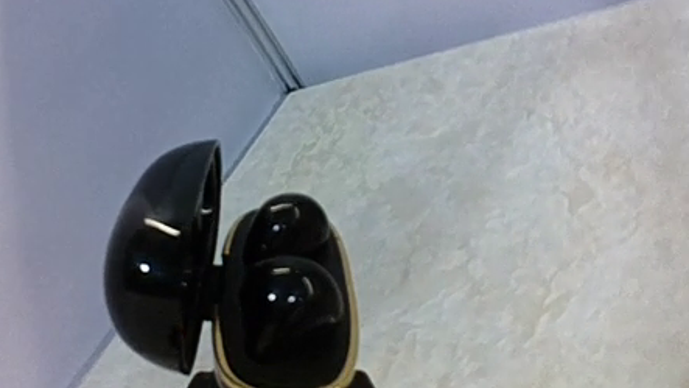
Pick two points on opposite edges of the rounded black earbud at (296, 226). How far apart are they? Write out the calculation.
True span: about 1.4 cm
Edges: (249, 231), (328, 223)
Apparent span = sqrt((328 - 249)^2 + (231 - 223)^2) = 79 px
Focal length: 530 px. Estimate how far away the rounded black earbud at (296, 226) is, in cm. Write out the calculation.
Distance = focal length * true span / apparent span = 530 * 1.4 / 79 = 9.4 cm
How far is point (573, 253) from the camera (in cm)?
35.9
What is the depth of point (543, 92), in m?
0.537
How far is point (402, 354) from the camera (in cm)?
37.7
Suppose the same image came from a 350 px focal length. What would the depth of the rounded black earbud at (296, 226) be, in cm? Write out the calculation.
Distance = focal length * true span / apparent span = 350 * 1.4 / 79 = 6.2 cm
